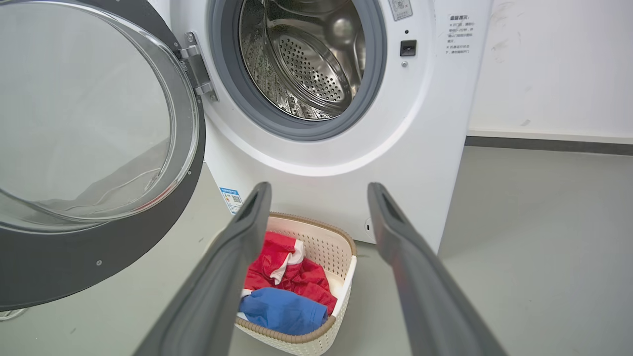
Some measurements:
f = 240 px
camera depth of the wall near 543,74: 0.757 m
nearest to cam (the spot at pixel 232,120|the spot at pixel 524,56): the spot at pixel 232,120
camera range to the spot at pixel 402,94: 0.403 m
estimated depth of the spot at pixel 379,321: 0.511 m
